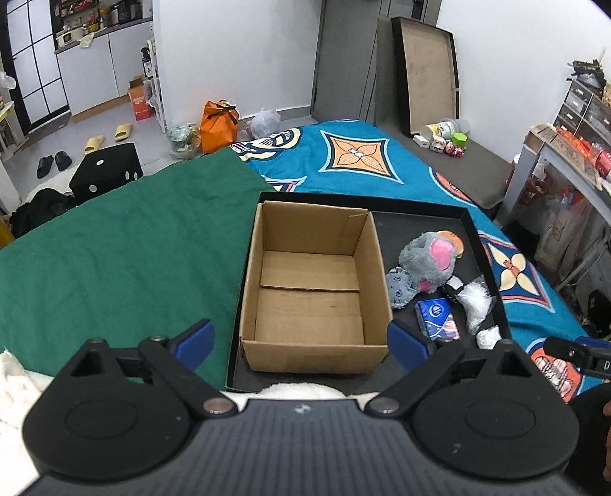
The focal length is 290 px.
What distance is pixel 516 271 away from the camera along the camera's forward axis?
1.498 ft

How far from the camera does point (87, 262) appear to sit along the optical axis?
1.381 ft

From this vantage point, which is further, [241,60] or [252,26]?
[241,60]

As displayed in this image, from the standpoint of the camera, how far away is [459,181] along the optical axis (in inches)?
27.00

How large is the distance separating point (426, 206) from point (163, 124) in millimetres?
1658

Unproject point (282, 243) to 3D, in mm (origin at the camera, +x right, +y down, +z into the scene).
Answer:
(-29, -17, 437)

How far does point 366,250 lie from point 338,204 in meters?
0.158

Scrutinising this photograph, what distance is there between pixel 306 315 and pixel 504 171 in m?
0.887

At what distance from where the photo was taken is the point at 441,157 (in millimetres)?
768

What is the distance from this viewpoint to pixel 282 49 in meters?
1.340

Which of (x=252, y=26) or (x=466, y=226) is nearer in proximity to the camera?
(x=466, y=226)

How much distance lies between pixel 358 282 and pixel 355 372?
0.467ft

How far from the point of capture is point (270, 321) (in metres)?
0.368

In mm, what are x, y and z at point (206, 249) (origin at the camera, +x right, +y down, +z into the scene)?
(-157, -8, 458)

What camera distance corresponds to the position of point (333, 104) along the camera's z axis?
1586mm

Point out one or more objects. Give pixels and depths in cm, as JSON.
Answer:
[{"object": "green cloth", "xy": [115, 260], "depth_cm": 43.0}, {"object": "cardboard box", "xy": [311, 284], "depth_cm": 40.9}]

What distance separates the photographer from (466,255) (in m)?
0.474

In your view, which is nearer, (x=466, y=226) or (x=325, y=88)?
(x=466, y=226)
